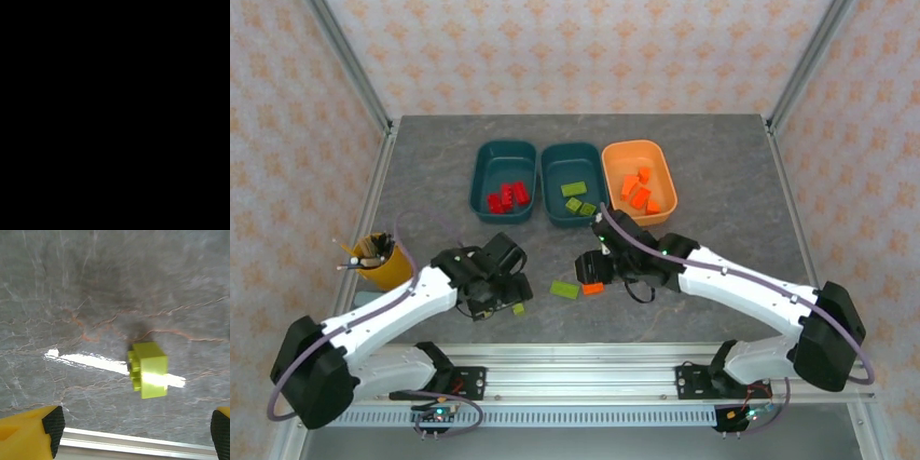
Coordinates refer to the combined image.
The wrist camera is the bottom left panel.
[request] What movement along the gripper's own three axes takes its tips to the metal edge rail @ (128, 440)? Measure in centimeters.
[reply] 0.9 to the left, 9.4 down, 5.8 forward
[request] What's the distance from my viewpoint to the small olive-green brick @ (147, 369)? Measure in centimeters.
[reply] 12.8
[request] Measure the sideways offset of the small olive-green brick @ (147, 369) from the jaws. Measure in centimeters.
[reply] 0.6 to the right
